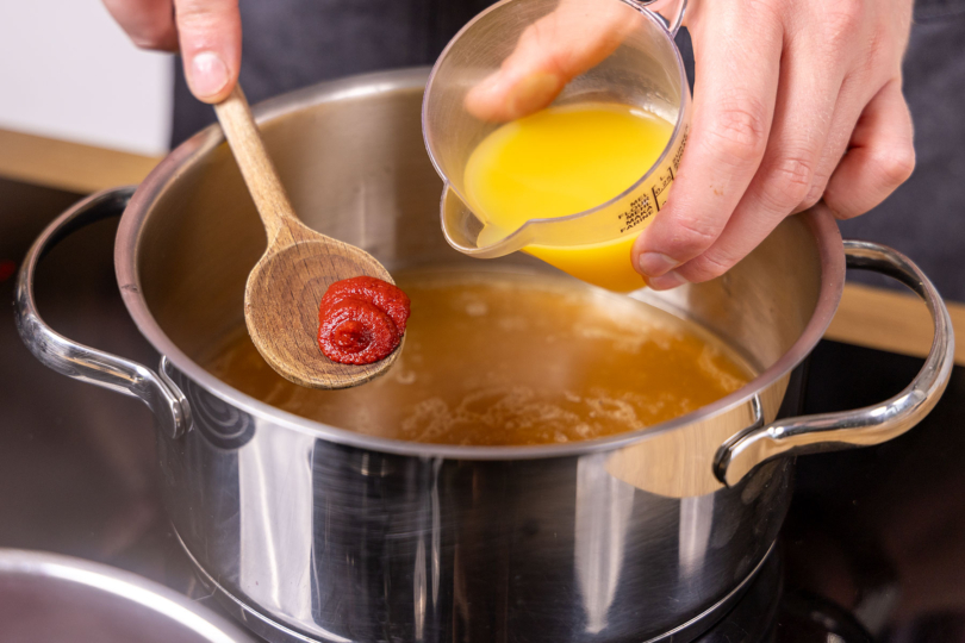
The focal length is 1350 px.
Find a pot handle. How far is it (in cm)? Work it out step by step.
Pixel: (82, 354)
Opposite edges: (47, 228), (175, 437)
Size in the image = sqrt((175 - 47)^2 + (437 - 228)^2) = 245 px
Actual size: about 7.5 cm
Depth = focal length * actual size / size in the image = 1350 * 7.5 / 245 = 41.3 cm
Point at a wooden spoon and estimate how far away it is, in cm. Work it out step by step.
Pixel: (291, 269)
Opposite edges: (236, 86), (329, 386)
Size in the image = sqrt((329 - 236)^2 + (386 - 86)^2) = 314 px
Actual size: about 11.3 cm
Depth = focal length * actual size / size in the image = 1350 * 11.3 / 314 = 48.6 cm
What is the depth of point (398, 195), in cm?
60.4
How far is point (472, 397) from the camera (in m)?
0.55
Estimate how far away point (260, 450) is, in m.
0.38
